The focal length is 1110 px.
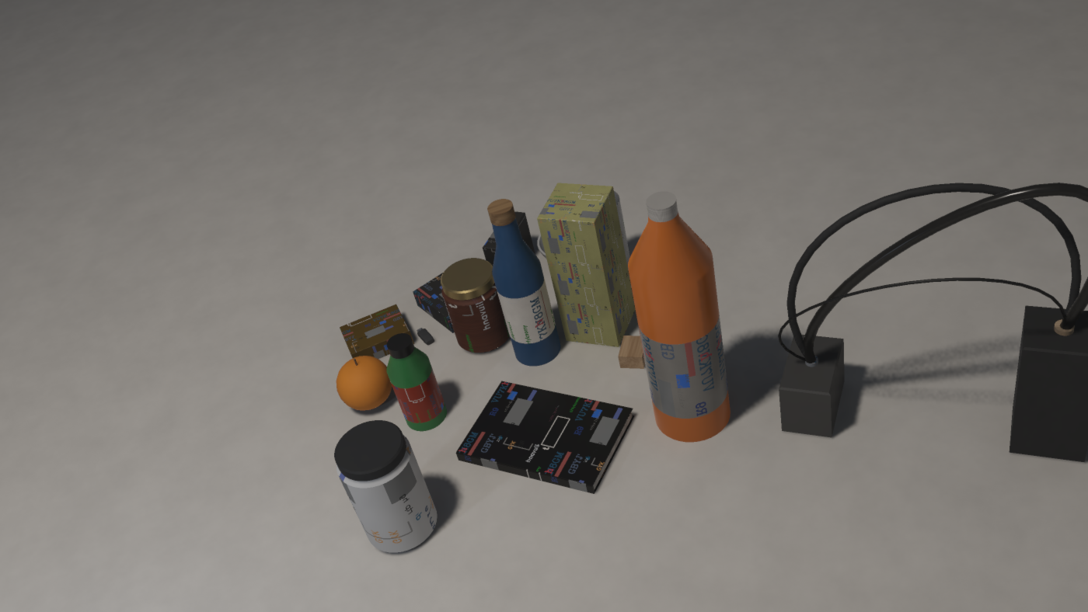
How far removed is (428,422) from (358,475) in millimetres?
220

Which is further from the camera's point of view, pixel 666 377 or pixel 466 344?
pixel 466 344

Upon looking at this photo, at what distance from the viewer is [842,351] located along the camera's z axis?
1.247 meters

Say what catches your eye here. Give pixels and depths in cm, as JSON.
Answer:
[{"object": "jar", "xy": [474, 305], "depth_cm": 139.1}, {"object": "box", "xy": [374, 332], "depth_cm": 148.2}]

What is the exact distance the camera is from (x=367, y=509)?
1177 millimetres

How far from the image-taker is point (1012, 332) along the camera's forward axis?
1.303 meters

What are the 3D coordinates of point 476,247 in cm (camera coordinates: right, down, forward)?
(-9.9, -8.6, 162.6)

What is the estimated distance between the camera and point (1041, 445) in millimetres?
1152

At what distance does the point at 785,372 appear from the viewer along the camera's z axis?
1.226 meters

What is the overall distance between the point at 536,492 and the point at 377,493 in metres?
0.194

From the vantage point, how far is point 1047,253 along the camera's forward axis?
1.392m

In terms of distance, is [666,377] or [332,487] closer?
[666,377]

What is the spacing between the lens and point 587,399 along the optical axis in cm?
133.2

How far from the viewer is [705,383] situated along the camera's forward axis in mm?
1213

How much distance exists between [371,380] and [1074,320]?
78.7cm

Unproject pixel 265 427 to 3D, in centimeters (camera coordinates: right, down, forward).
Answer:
(-35.6, 15.5, 142.2)

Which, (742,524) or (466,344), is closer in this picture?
(742,524)

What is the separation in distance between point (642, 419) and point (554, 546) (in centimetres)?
20.0
